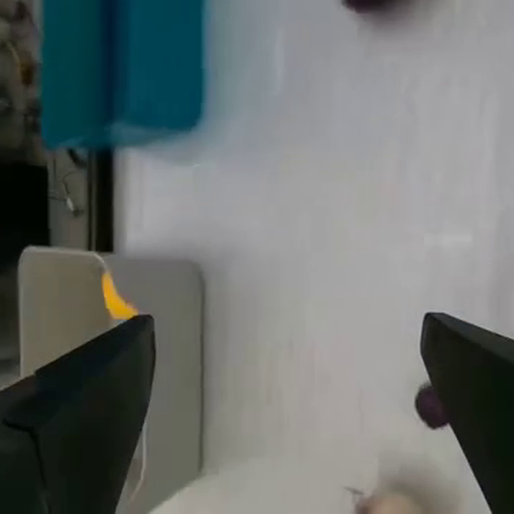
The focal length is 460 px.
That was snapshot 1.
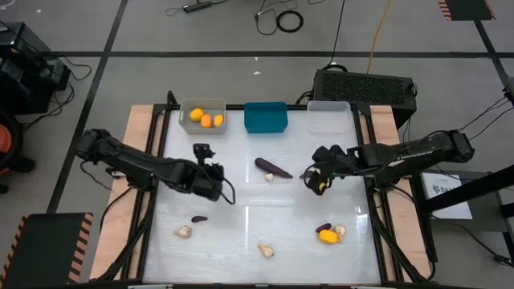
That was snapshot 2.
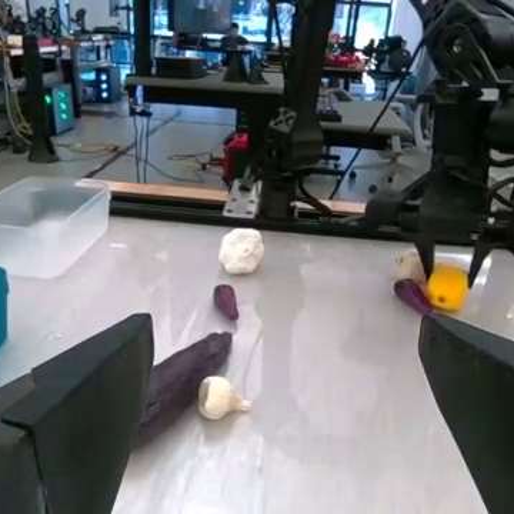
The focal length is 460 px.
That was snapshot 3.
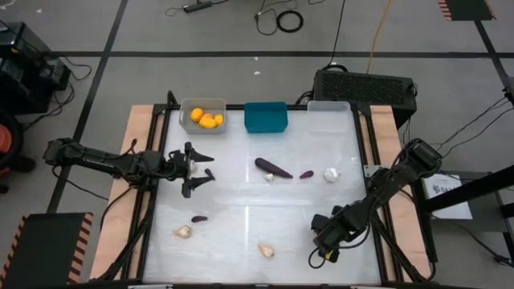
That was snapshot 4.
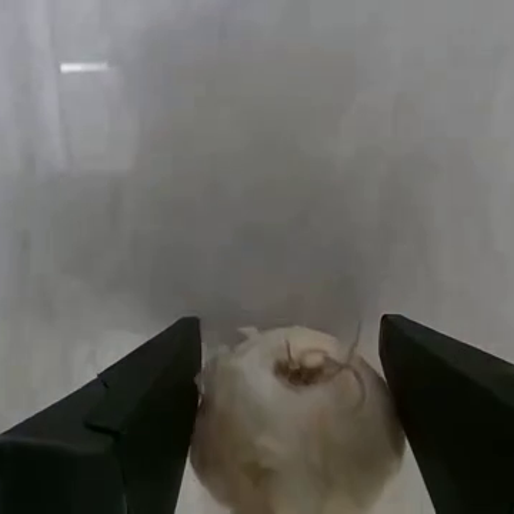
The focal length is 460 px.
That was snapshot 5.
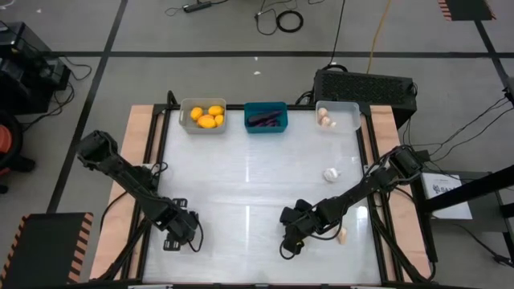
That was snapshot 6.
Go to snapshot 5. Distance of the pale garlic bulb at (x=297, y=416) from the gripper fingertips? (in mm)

~25 millimeters

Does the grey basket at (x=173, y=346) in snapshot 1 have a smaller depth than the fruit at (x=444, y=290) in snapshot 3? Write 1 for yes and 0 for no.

1

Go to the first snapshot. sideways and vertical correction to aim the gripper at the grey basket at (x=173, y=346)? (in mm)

60 millimeters to the left, then 108 millimeters down

